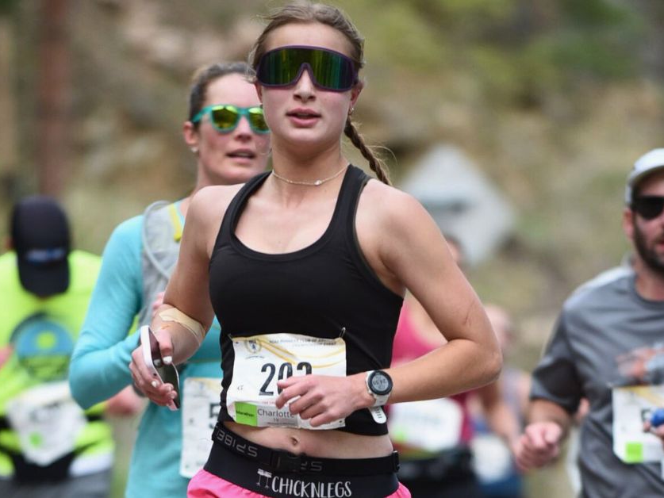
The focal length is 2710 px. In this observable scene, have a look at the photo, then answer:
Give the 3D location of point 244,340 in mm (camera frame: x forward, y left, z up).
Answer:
(6515, 209, -220)

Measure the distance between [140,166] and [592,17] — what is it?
11.5 meters

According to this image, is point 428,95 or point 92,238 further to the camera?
point 428,95

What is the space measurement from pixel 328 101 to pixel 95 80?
1217 inches

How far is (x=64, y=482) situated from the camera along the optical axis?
12.6m

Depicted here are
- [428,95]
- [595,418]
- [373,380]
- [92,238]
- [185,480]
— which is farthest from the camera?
[428,95]

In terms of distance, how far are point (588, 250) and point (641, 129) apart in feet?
14.3

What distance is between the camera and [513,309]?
38.2 meters

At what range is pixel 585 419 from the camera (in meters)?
10.5

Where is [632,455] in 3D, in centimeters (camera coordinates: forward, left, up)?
(995, -110, -76)

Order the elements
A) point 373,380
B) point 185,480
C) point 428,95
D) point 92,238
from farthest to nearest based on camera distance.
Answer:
1. point 428,95
2. point 92,238
3. point 185,480
4. point 373,380

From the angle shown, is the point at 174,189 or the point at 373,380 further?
the point at 174,189

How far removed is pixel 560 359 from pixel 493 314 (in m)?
4.59

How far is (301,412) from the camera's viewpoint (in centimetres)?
594

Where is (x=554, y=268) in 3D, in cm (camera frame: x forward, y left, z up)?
(4036, -331, -29)

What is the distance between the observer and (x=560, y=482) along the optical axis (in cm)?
2474

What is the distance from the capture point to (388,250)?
6.26 m

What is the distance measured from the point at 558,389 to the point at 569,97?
113 ft

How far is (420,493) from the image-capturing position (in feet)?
46.5

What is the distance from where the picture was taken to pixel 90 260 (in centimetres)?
1317

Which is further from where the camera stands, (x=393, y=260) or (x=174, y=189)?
(x=174, y=189)

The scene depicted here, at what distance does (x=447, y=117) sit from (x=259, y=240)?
34661 millimetres

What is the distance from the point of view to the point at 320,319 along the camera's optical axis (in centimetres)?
627
